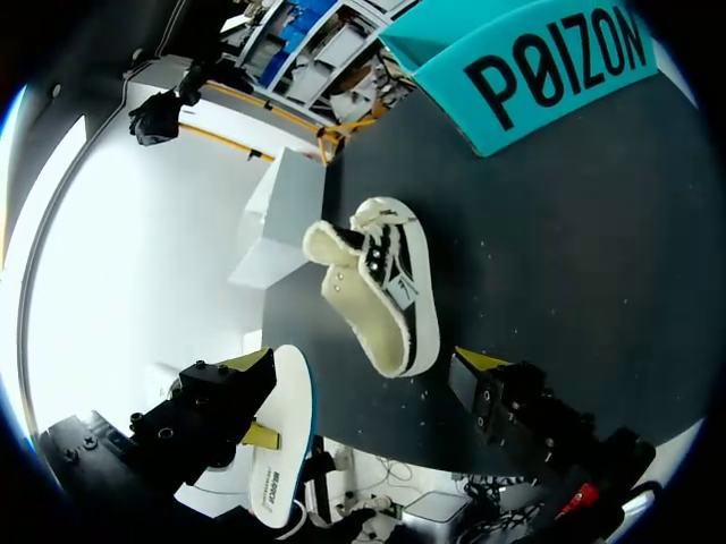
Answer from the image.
whether the shoe near (380, 273) is farther from the viewer than the spot at (336, 270)
Answer: No
how far away is the spot at (377, 380) from the camera in this shot
(in cm) Just the number.
Answer: 32.1
I want to know how far the spot at (557, 163) is from the camera. (in cm) Just the number.
Answer: 18.4
